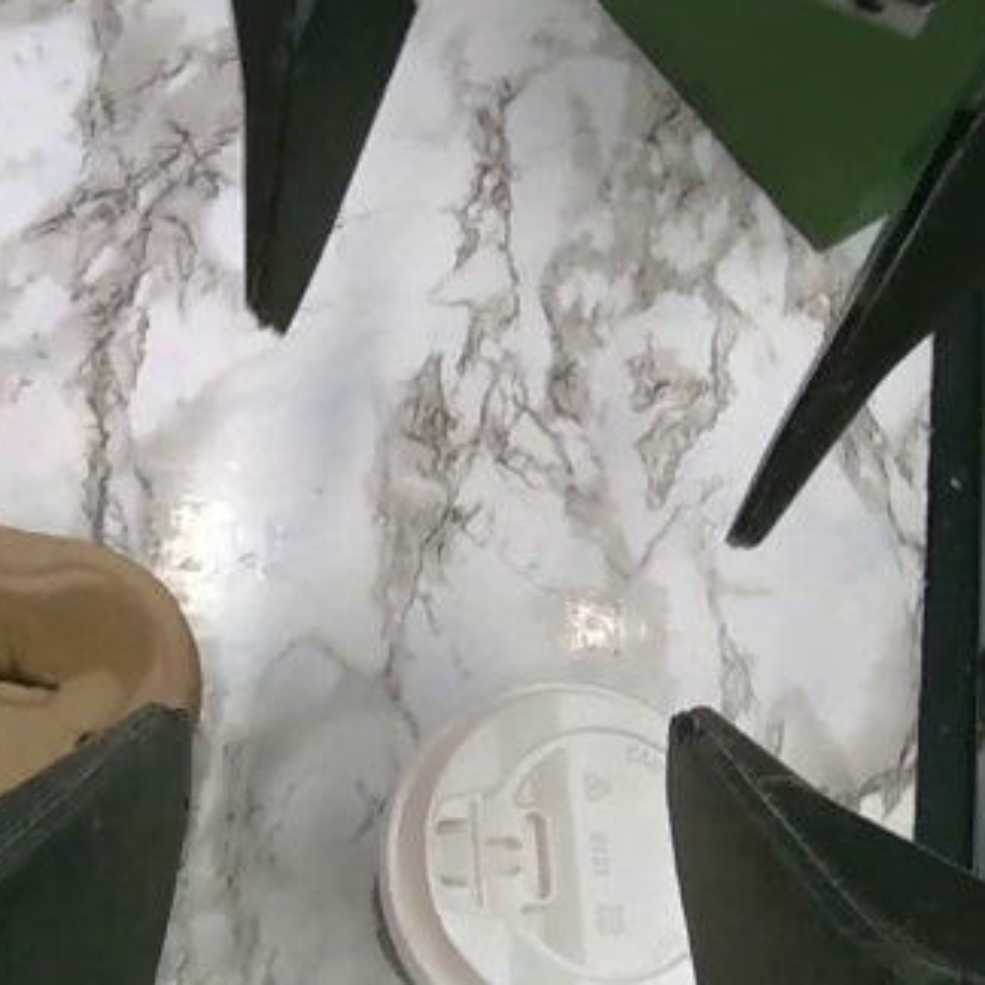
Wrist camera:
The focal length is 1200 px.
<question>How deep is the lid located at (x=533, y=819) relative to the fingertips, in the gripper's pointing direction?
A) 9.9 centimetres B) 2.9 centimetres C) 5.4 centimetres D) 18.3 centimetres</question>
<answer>C)</answer>
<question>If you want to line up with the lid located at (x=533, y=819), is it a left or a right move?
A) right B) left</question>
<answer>A)</answer>
